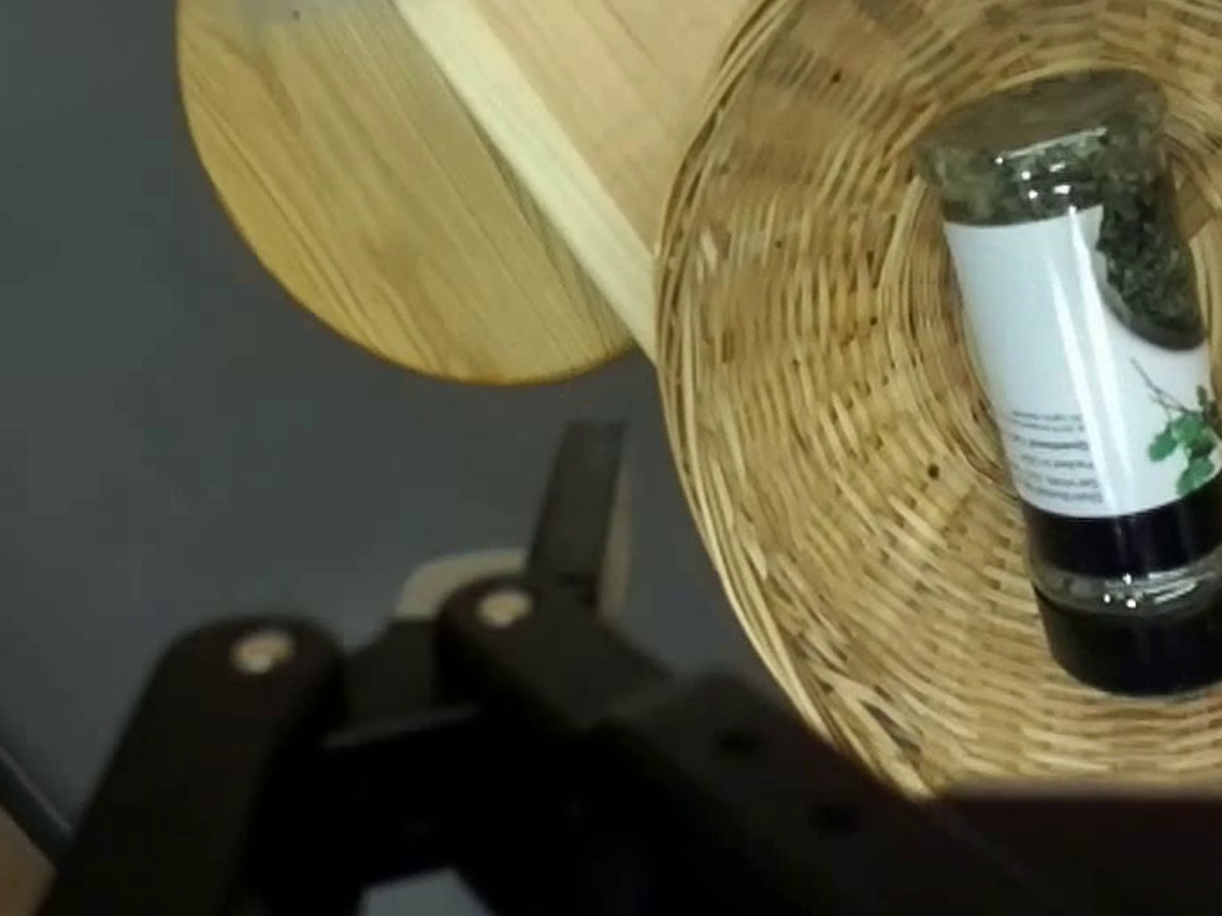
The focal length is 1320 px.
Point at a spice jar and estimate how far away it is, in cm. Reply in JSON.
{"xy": [1046, 168], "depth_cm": 24.8}
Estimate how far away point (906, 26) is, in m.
0.27
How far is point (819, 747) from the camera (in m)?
0.09
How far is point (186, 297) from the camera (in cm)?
162.0
